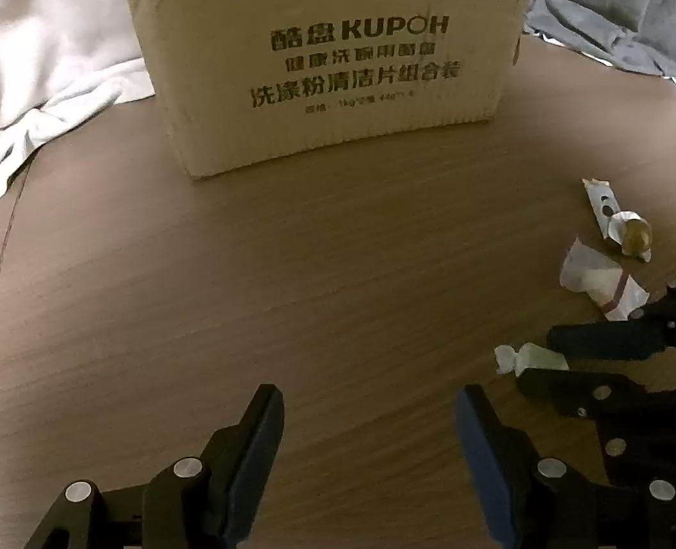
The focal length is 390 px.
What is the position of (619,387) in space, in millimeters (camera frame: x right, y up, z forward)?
(99, -39, 110)

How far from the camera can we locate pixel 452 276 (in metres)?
0.202

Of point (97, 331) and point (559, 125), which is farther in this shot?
point (559, 125)

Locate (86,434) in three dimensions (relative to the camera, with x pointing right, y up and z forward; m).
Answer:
(-0.131, -0.080, 0.162)

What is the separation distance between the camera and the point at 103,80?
319mm

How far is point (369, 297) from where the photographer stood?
0.647 ft

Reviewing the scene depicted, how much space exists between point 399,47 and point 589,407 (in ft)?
0.681

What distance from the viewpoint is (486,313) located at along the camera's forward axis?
0.189m

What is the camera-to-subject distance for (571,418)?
15.6 cm

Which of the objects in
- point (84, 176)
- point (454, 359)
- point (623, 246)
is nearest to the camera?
point (454, 359)

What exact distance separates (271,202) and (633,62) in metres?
0.515

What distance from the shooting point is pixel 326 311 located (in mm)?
194

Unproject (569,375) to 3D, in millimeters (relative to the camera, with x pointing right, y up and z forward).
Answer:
(90, -39, 132)

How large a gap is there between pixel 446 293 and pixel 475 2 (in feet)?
0.568

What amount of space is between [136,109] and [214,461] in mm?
345

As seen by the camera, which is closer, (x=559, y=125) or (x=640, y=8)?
(x=559, y=125)

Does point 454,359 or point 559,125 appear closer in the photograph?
point 454,359

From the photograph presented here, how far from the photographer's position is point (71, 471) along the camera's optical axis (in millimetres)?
151

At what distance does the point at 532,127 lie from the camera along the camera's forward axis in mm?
276

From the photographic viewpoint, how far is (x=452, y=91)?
9.51 inches

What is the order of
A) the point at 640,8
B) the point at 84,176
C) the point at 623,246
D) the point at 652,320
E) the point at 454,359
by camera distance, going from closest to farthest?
1. the point at 652,320
2. the point at 454,359
3. the point at 623,246
4. the point at 84,176
5. the point at 640,8

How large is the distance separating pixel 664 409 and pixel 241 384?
0.170m

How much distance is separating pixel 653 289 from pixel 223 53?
28.6 centimetres
